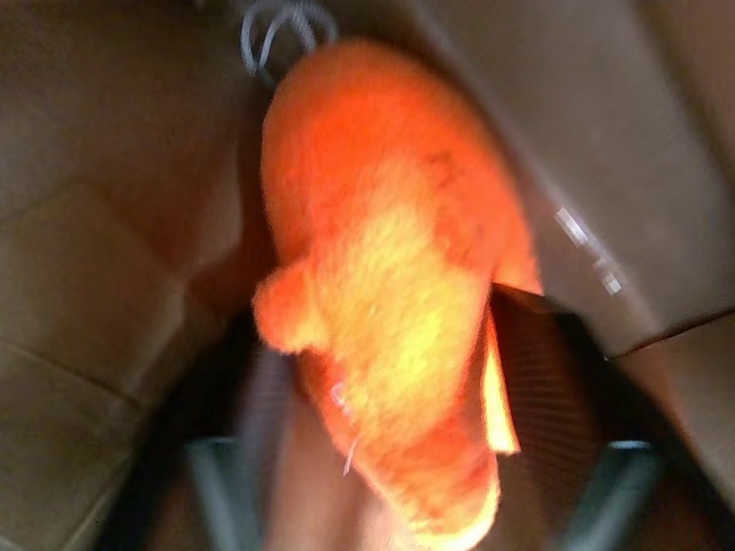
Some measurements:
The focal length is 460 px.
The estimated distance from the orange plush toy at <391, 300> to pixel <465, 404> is 2.4 cm.
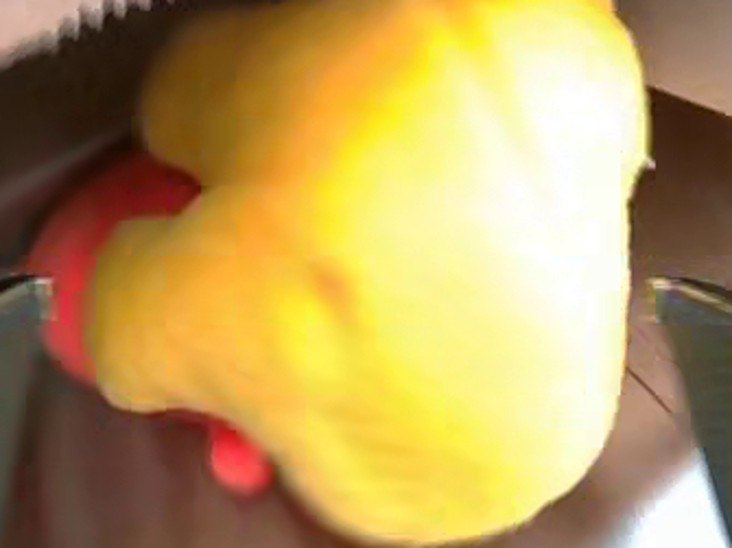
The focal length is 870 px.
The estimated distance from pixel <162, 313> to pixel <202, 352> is 1.1 cm.
